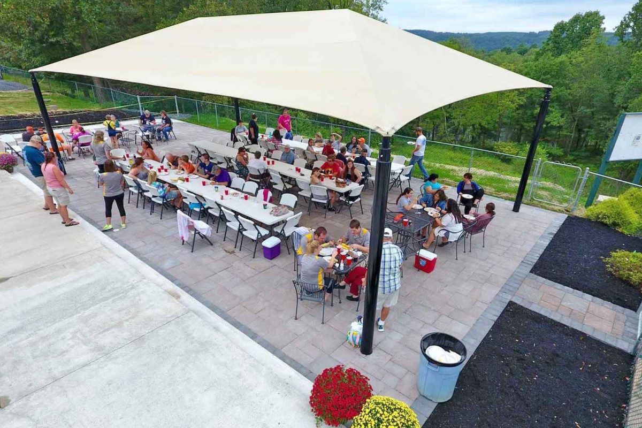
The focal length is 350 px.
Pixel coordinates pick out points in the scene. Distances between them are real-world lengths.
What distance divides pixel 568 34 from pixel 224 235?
261 feet

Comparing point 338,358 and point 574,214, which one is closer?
point 338,358

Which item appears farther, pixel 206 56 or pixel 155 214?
pixel 155 214

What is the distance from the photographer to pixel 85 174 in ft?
37.2

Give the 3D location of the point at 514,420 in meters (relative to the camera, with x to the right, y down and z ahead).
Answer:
(2.25, 2.39, 4.05)

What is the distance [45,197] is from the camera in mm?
8453

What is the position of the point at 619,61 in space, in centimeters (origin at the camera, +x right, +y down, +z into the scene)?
(3135, -1605, 3681)

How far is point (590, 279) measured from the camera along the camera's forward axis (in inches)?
263

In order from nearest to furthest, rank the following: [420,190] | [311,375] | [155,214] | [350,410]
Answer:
1. [350,410]
2. [311,375]
3. [155,214]
4. [420,190]

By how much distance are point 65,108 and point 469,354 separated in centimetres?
2699

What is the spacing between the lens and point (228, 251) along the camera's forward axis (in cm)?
721

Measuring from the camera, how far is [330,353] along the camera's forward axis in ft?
15.8

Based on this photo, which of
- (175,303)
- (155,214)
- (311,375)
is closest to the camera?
(311,375)

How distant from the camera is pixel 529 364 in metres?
4.81

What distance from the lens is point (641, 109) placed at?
2906 cm

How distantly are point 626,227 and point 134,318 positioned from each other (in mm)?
10648

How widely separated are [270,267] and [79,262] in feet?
12.0

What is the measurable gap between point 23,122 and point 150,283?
17667mm

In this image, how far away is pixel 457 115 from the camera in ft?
140

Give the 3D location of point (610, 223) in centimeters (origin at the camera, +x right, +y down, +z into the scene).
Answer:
(713, 23, 863)

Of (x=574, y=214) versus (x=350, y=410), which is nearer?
(x=350, y=410)

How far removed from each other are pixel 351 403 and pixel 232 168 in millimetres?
8569

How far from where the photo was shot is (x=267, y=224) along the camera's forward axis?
723 centimetres
